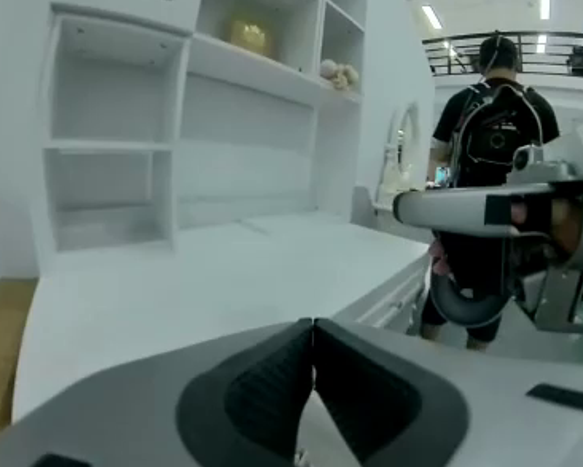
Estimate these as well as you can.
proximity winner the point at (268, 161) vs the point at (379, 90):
the point at (268, 161)
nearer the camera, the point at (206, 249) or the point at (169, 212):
the point at (169, 212)
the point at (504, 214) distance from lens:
11.3 centimeters
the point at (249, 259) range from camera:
56.9 centimeters
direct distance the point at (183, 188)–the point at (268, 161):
34.9 centimeters
